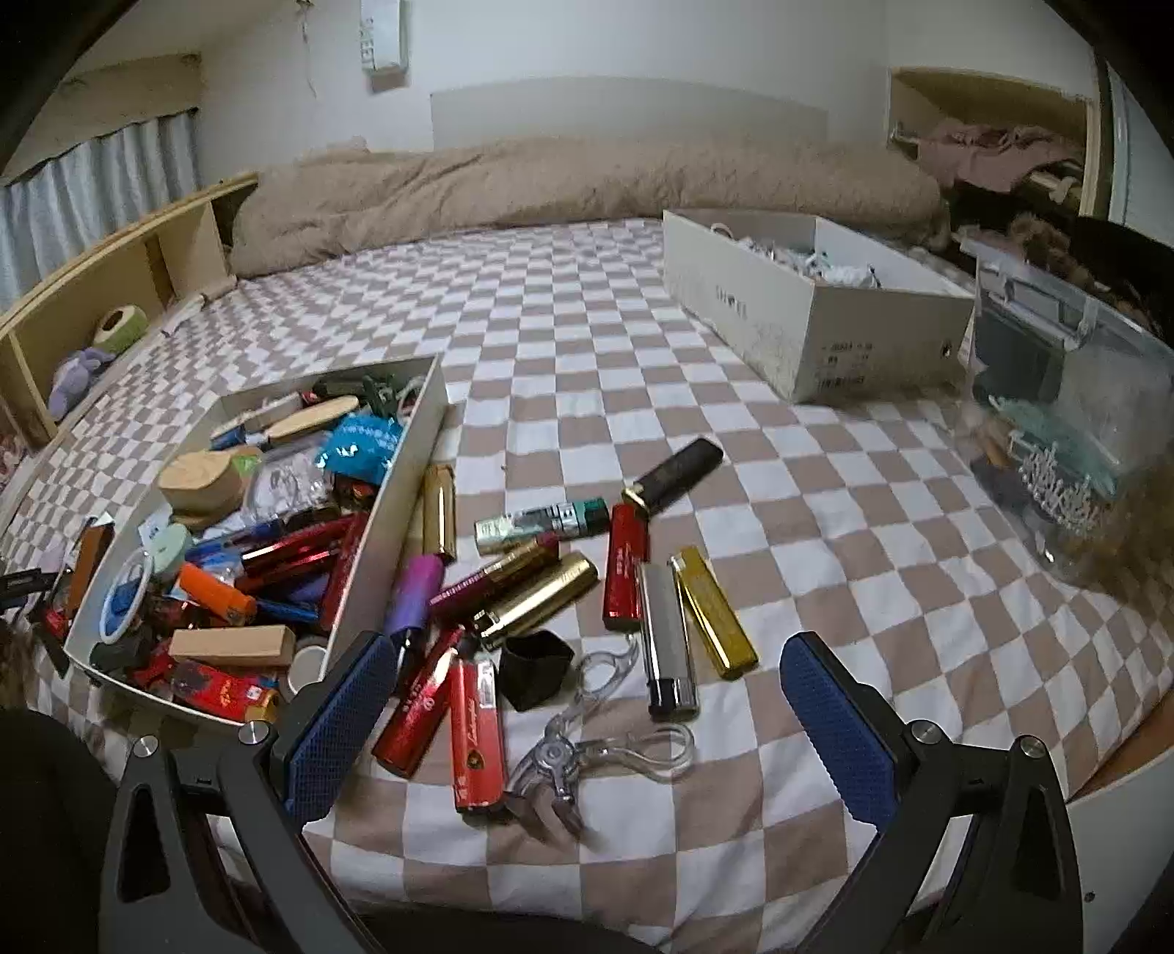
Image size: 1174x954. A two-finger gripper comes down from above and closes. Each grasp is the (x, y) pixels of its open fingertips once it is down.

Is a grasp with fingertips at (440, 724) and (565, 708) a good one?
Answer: Yes

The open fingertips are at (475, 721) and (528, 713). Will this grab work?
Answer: No

